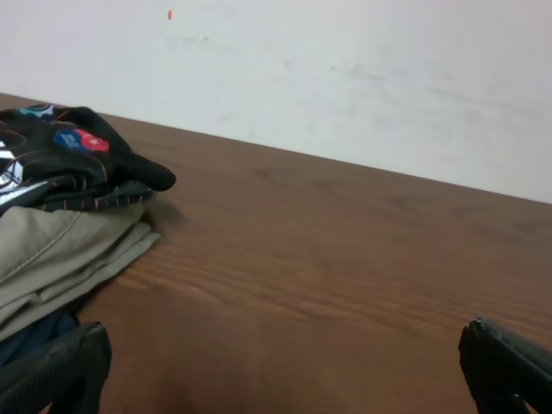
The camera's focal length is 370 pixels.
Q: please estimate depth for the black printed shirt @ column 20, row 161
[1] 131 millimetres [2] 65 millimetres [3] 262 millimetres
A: [3] 262 millimetres
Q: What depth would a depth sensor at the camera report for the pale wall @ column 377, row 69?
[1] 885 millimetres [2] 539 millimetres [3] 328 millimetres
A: [2] 539 millimetres
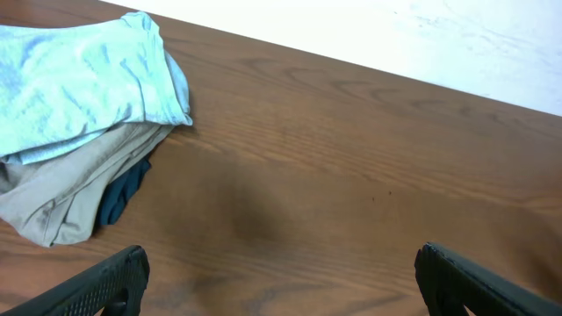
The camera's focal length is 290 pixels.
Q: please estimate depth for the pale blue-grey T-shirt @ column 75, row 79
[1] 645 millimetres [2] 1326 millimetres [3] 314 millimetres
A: [3] 314 millimetres
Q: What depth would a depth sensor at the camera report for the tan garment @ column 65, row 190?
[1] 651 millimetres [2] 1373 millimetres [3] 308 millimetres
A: [3] 308 millimetres
